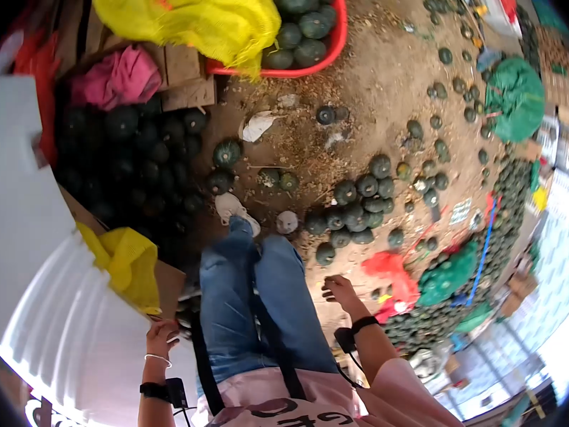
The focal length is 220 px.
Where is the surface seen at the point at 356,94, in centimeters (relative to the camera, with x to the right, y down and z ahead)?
(30.1, -50.4, 79.2)

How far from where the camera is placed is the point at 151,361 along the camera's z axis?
0.325 metres

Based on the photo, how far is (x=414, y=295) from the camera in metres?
1.255

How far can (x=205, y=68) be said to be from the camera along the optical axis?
542 millimetres

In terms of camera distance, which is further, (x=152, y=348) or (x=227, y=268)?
(x=227, y=268)

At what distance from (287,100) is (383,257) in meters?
0.990

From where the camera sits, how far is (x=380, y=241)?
3.846 feet

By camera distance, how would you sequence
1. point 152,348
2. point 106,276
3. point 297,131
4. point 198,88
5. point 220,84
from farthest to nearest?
point 297,131, point 220,84, point 198,88, point 106,276, point 152,348

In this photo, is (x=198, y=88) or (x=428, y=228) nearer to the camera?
(x=198, y=88)

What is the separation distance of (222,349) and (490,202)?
2141 millimetres

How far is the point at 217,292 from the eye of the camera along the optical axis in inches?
19.12

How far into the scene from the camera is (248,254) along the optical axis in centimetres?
64.0

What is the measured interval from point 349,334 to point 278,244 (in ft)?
0.947

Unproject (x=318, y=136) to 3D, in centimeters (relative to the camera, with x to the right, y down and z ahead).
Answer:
(13.9, -31.5, 85.0)

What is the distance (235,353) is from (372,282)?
1107 millimetres

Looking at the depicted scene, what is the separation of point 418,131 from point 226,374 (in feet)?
3.862

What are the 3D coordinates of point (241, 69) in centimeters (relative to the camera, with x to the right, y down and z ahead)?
(-10.9, -36.1, 45.5)

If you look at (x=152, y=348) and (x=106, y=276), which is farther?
(x=106, y=276)

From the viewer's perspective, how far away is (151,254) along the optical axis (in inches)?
20.34

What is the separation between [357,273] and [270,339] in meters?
0.950

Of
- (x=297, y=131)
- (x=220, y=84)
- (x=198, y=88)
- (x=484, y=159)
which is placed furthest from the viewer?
(x=484, y=159)

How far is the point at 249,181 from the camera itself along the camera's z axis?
0.877 m

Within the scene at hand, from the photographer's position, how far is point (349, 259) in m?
1.160
